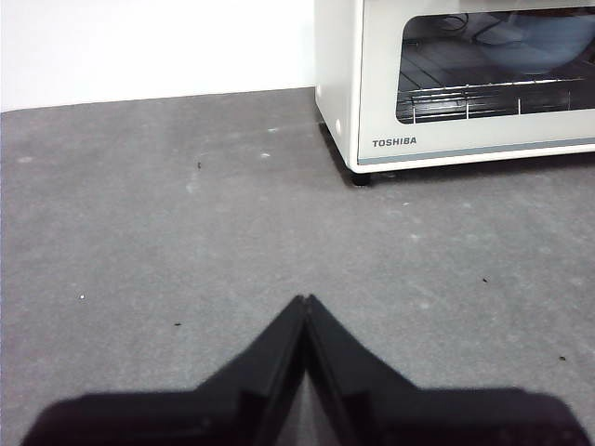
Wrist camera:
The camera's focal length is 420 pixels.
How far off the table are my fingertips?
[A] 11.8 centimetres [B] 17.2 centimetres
[A]
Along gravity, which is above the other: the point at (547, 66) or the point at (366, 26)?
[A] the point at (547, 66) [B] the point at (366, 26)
[B]
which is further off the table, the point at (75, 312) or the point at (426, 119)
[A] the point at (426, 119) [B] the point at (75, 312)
[A]
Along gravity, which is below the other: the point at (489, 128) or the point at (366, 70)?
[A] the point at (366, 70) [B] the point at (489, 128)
[B]
